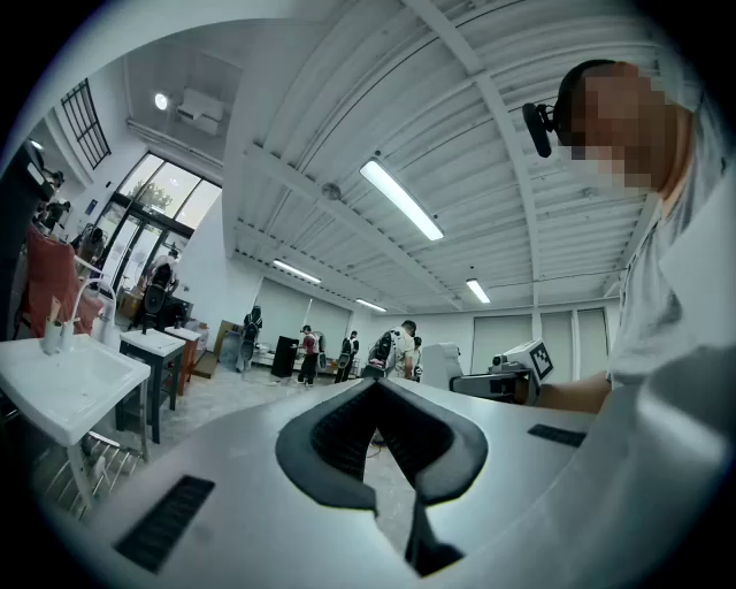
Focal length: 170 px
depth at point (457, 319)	4.7m
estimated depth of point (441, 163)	1.3m
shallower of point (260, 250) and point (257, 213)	point (257, 213)
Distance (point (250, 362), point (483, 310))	6.2m
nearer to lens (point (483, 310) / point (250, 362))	point (250, 362)
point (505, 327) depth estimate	3.8m
